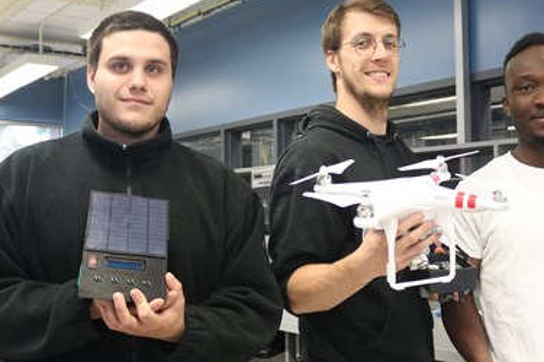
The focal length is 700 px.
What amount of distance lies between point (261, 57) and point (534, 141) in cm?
427

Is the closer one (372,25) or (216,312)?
(216,312)

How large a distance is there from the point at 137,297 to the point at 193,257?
0.20 metres

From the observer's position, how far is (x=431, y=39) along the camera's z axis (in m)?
4.08

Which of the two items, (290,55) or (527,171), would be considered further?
(290,55)

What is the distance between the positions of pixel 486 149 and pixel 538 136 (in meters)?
1.85

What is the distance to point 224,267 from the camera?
1.26 metres

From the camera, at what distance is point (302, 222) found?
141 cm

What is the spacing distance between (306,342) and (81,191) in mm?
617

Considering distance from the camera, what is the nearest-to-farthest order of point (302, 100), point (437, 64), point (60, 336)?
point (60, 336), point (437, 64), point (302, 100)

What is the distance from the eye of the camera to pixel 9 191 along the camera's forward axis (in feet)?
3.94

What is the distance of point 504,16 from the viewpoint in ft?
11.8

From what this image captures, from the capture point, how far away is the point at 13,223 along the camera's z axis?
3.91 ft

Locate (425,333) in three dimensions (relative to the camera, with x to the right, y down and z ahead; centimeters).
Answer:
(33, 33, 147)

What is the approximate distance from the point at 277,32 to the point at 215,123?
3.58 ft

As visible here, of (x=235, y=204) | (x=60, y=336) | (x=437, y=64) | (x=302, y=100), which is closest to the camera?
(x=60, y=336)

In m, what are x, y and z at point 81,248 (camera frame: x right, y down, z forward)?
(-0.32, 0.11, 1.19)

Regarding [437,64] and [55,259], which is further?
[437,64]

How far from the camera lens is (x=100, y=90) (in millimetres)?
1267

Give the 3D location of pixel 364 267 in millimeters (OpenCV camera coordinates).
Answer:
(166, 154, 1226)

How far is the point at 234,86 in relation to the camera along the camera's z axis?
5.88 m

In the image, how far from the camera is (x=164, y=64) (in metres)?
1.29

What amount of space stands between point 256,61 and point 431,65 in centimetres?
187
